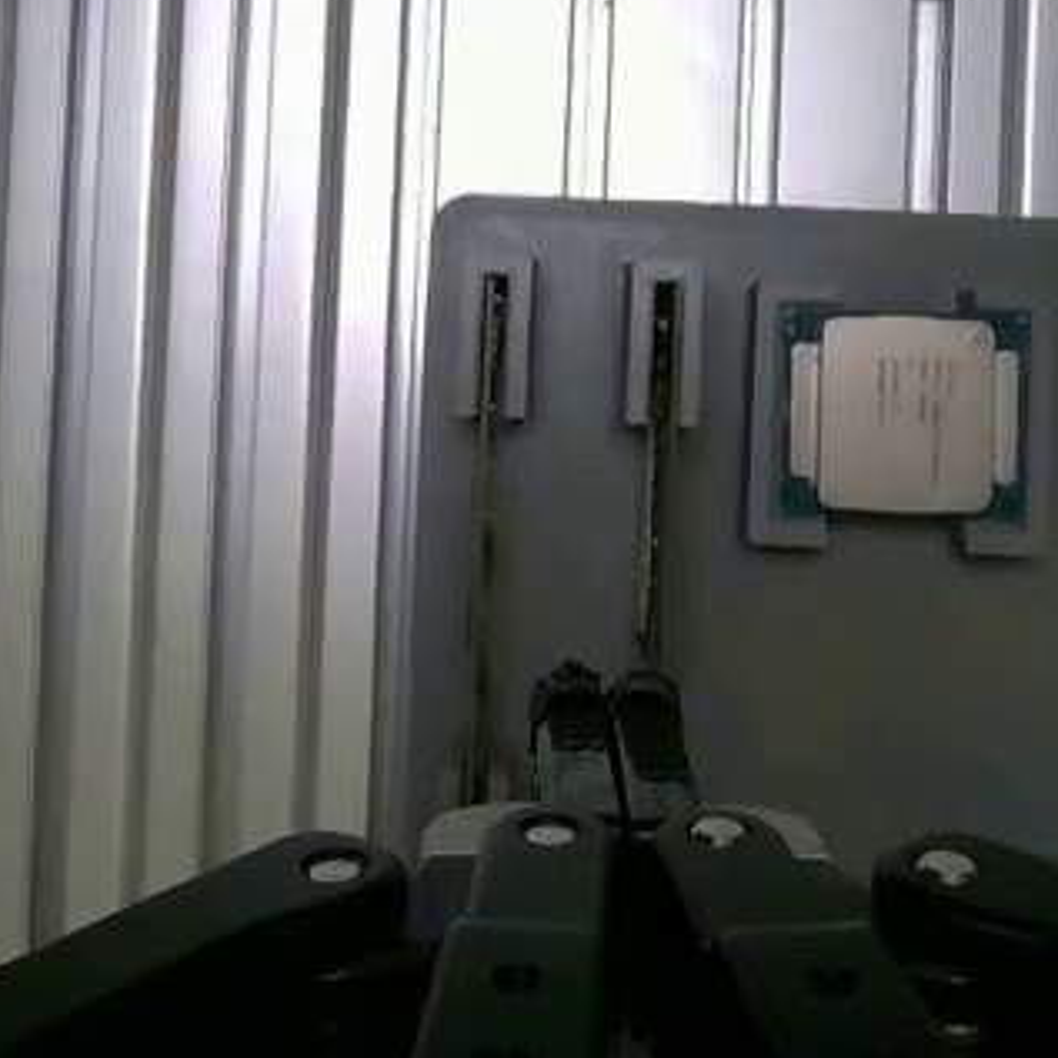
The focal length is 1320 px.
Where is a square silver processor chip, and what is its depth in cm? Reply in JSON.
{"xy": [902, 378], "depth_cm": 28.1}
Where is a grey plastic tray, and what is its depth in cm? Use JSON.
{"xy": [909, 679], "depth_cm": 29.2}
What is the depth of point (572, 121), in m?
0.310
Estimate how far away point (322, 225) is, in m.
0.311
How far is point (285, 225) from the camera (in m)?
0.310
